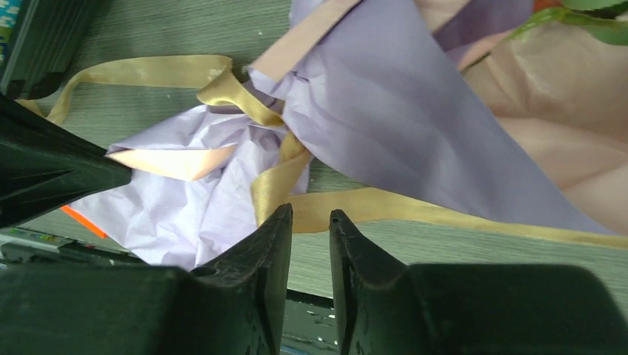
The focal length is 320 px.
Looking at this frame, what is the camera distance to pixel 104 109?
309mm

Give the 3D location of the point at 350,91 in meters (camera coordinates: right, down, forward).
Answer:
(0.014, -0.036, 0.132)

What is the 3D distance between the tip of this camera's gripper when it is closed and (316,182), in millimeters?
97

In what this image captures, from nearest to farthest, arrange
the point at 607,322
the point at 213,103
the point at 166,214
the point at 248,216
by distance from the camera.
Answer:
the point at 607,322 → the point at 213,103 → the point at 248,216 → the point at 166,214

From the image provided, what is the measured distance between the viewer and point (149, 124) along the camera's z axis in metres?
0.292

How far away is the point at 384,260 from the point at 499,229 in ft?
0.519

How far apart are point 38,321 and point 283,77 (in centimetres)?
12.3

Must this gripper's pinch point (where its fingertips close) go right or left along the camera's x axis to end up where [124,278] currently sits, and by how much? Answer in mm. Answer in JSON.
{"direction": "left", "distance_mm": 17}

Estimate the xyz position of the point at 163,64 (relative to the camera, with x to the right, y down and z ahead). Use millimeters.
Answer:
(-124, -93, 259)

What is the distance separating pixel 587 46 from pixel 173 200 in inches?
10.76

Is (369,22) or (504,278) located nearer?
(504,278)

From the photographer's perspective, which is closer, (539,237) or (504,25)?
(504,25)

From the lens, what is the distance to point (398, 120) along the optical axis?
0.410 feet

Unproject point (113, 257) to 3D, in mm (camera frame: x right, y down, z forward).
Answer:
(-243, 94, 382)

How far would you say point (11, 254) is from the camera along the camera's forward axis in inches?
17.98

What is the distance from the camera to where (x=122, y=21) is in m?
0.267

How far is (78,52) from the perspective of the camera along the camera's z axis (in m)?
0.296

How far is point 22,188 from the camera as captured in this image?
18.5 cm

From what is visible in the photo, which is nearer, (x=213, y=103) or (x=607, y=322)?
(x=607, y=322)

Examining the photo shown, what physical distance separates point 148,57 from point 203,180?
11.8cm

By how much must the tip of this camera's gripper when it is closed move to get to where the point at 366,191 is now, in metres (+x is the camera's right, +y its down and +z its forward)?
(0.039, -0.008, 0.077)

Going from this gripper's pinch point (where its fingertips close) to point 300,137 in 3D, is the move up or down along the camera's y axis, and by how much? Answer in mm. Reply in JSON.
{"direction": "up", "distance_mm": 36}

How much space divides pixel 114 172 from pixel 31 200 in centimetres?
4.8

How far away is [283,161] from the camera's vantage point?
7.07 inches

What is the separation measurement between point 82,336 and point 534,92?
20.7 centimetres

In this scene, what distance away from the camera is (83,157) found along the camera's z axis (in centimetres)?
20.2

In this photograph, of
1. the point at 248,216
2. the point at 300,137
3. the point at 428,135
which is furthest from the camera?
the point at 248,216
